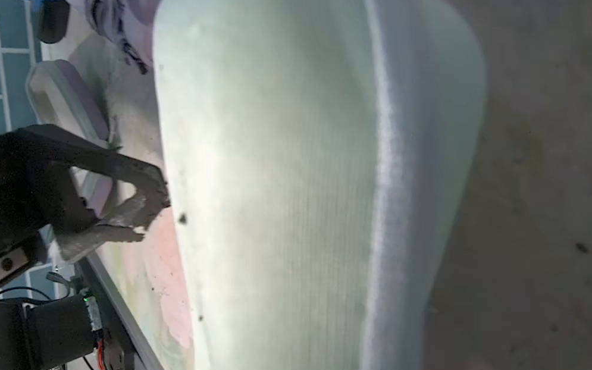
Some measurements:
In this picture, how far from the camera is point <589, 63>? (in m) 0.081 metres
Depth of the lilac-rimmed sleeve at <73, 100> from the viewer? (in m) 0.318 metres
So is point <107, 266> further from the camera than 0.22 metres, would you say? yes
